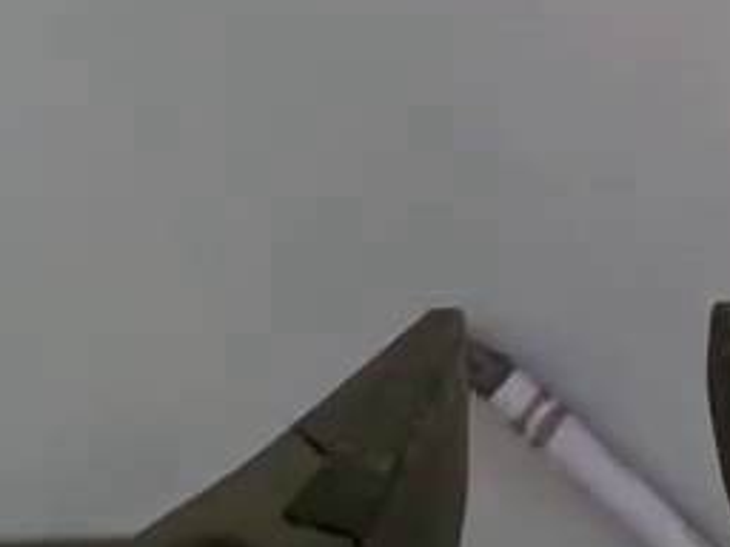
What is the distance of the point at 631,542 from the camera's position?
0.522ft

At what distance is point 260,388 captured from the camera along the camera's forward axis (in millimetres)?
164

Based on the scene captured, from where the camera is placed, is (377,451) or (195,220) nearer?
(377,451)

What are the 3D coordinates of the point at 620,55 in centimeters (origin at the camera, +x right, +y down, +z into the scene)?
(4.3, -3.6, 14.9)

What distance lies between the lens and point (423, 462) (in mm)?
77

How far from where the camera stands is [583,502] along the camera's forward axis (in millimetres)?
159

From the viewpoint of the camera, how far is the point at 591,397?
0.16 meters

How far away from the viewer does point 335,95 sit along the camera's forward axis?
15.6 centimetres

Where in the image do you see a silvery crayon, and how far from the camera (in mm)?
(628, 508), 156 mm

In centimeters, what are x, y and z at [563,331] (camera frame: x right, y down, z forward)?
(3.4, 1.0, 15.6)

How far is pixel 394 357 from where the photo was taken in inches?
3.54

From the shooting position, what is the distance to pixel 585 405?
157mm

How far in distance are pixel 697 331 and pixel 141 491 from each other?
100 millimetres

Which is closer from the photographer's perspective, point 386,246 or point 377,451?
point 377,451

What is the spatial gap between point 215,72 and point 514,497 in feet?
0.29

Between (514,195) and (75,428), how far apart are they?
0.281 feet

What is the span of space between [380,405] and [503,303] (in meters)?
0.08
